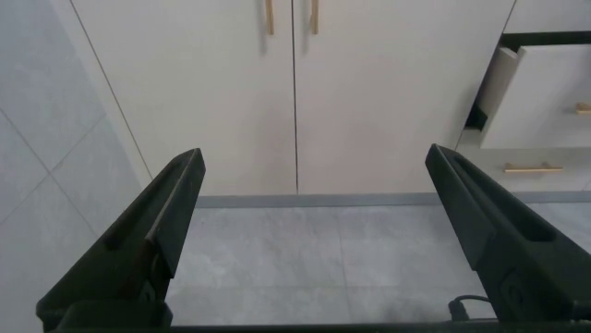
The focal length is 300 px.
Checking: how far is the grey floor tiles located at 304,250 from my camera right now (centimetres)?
about 86.7 centimetres
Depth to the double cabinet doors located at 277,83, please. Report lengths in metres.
about 0.633 metres
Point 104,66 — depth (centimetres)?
about 59.6 centimetres
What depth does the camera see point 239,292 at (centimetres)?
about 76.0 centimetres
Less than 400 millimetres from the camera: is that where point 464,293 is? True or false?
false
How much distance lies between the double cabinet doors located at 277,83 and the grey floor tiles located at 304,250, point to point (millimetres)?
about 480 millimetres
